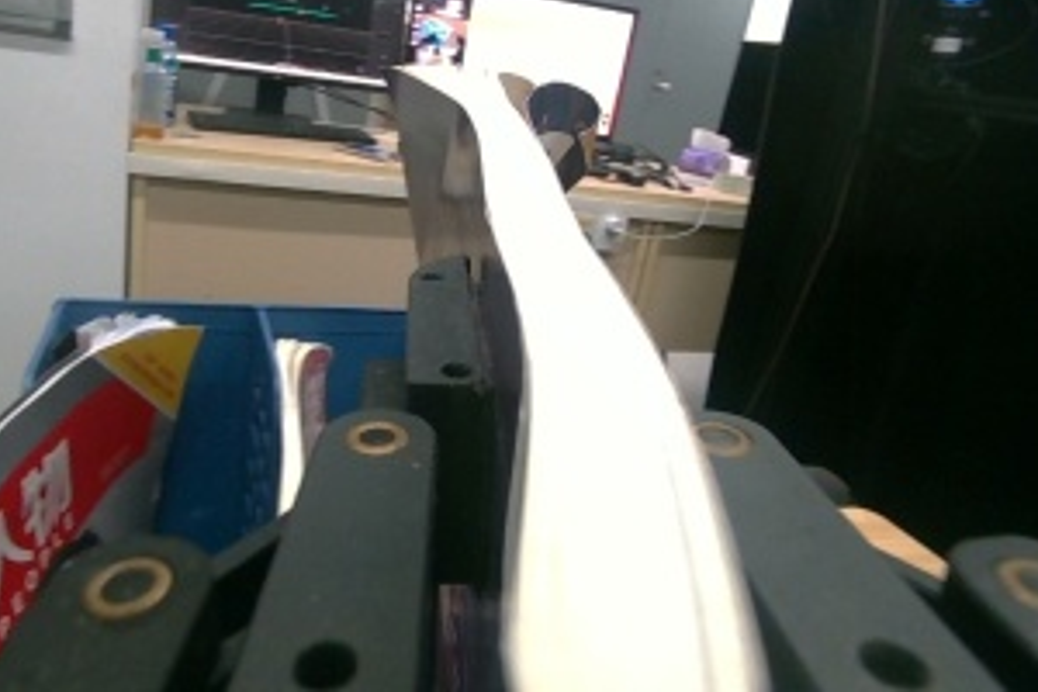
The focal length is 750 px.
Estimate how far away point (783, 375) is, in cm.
165.2
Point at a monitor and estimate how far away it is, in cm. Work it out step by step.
Pixel: (489, 25)
Opposite edges: (408, 32), (625, 74)
Span in the image = sqrt((625 - 408)^2 + (74 - 32)^2) = 221 px
Real span: about 61.3 cm
Distance = focal length * real span / span in the image = 750 * 61.3 / 221 = 208.0 cm
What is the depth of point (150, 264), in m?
1.525
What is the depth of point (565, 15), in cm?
197.0
